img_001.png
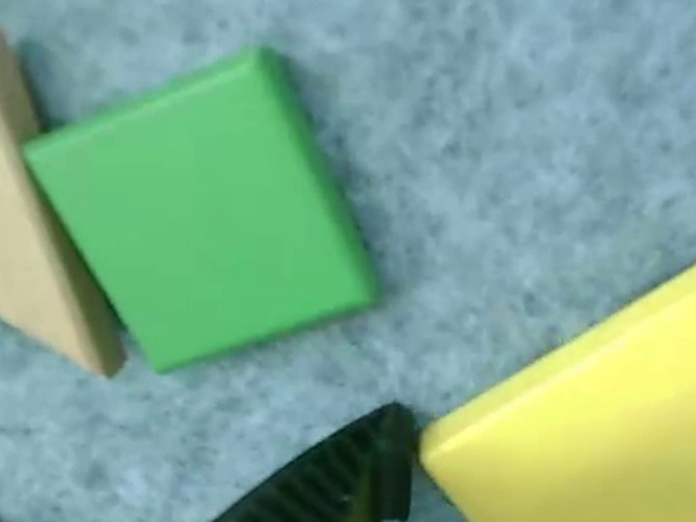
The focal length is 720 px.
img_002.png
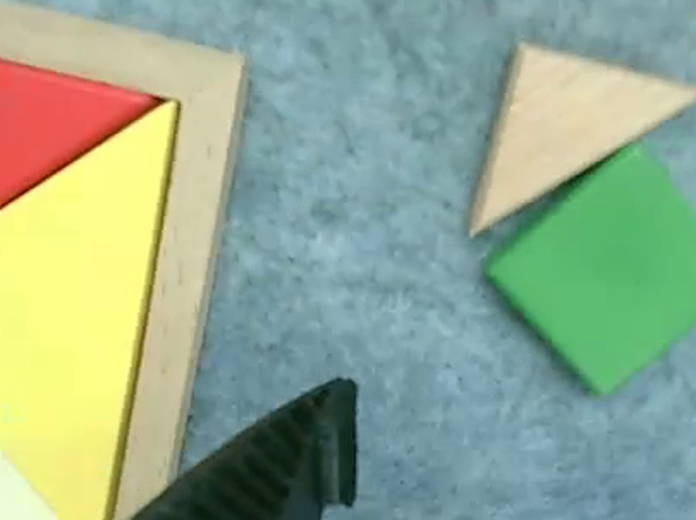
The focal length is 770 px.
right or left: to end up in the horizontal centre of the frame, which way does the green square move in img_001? right
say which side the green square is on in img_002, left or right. right
